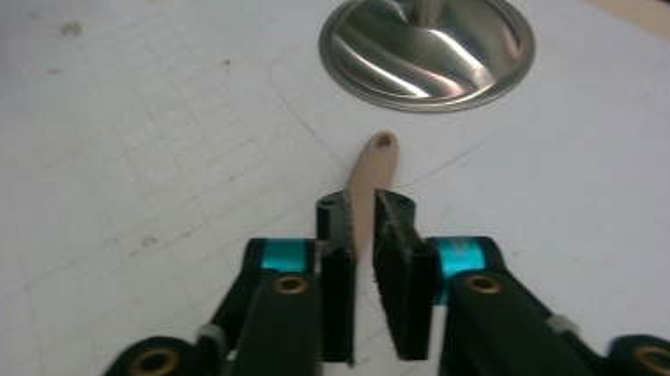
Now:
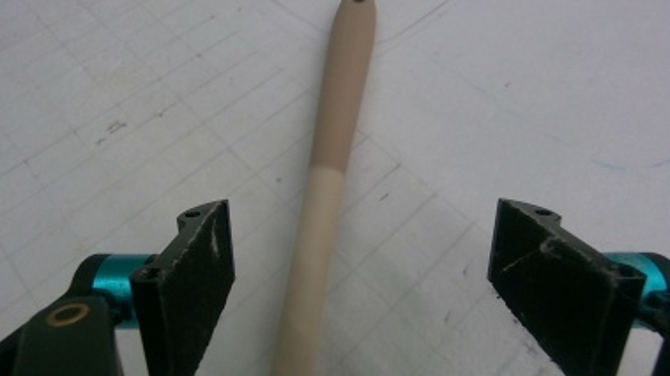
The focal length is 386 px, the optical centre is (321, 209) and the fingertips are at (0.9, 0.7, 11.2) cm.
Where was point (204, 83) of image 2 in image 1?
[229, 209]
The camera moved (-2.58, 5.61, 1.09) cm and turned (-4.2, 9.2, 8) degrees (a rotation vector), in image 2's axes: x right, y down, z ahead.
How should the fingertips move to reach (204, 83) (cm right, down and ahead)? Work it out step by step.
Match in image 1: (229, 209)
Lens distortion: small
Corrected for the turn = (229, 209) rotated by (4.2, -9.2, -8) degrees = (159, 198)
Shift in y = 198 - 83 = 115 px
Pixels from centre = 198 - 209 = -11 px
Depth = (focal length × move down - pixels from centre × move ahead) / shift = (386 × 5.61 - (-11) × 1.09) / 115 = (2165.46 - (-11.99)) / 115 = 2177.45 / 115 = 18.9 cm
Right of the camera = (x - centre x) × depth / focal length = (204 - 321) × 18.9 / 386 = -5.7 cm
Down from the camera = (y - centre y) × depth / focal length = (83 - 209) × 18.9 / 386 = -6.2 cm
From the fingertips = (right, down, depth) - fingertips = (-5.7, -6.2, 18.9) - (0.9, 0.7, 11.2) = (-6.6, -6.9, 7.7) cm
Between the fingers? no
